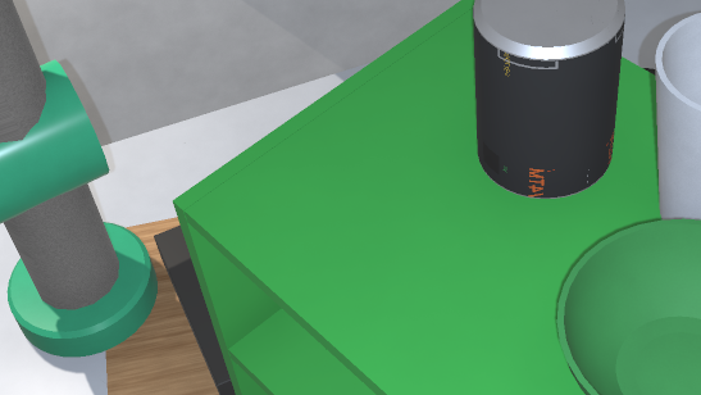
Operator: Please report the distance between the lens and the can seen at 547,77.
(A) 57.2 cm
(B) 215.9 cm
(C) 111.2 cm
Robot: A
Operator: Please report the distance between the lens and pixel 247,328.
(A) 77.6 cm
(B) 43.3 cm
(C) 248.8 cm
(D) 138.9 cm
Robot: A
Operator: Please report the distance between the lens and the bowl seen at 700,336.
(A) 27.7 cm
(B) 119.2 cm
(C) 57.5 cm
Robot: C
